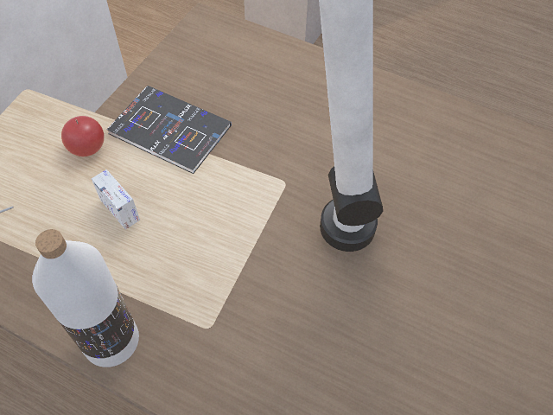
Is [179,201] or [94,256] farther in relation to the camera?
[179,201]

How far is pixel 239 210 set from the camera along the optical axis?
1058mm

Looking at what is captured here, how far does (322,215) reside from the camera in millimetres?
1015

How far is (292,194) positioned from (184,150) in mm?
224

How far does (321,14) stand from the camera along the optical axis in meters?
0.636

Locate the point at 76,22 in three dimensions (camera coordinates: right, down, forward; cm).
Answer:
(-50.4, -46.5, 148.3)

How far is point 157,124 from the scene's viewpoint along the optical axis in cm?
115.0

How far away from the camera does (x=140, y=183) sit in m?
1.088

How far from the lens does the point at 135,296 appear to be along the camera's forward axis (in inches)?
37.97

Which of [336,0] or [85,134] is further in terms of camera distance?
[85,134]

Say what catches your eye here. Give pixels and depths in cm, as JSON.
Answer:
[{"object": "bottle", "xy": [84, 298], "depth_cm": 71.0}, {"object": "box", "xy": [116, 199], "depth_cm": 98.7}, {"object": "book", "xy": [169, 129], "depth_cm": 114.3}]

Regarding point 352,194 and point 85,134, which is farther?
point 85,134

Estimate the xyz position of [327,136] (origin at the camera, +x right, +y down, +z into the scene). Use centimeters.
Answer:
(10.1, -14.0, 115.6)

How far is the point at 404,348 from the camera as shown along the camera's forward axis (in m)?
0.922

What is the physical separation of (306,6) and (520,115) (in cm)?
84.0

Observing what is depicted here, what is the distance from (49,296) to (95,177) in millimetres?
349

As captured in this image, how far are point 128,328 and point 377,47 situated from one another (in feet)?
5.590

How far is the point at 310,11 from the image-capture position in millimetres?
2067
